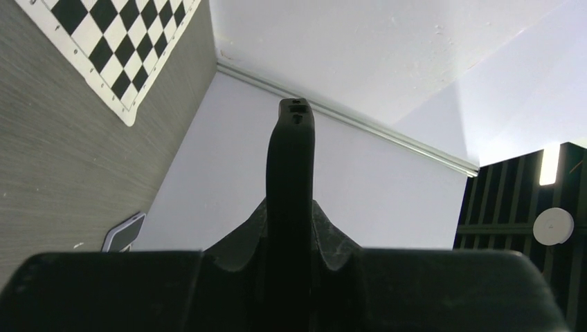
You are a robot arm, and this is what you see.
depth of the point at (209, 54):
80.4 centimetres
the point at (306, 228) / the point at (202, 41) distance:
73.9 centimetres
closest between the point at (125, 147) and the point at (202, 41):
the point at (125, 147)
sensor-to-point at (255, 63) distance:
88.5 centimetres
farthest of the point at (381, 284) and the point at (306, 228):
the point at (306, 228)
